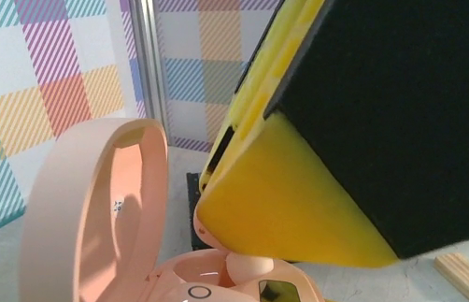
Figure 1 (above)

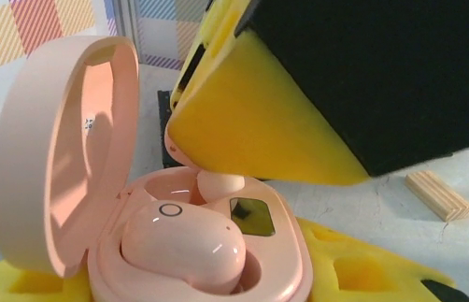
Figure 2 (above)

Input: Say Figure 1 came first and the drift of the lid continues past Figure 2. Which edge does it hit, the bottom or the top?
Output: the top
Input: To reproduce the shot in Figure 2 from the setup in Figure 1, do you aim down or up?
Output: down
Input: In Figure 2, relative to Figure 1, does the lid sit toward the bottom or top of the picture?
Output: top
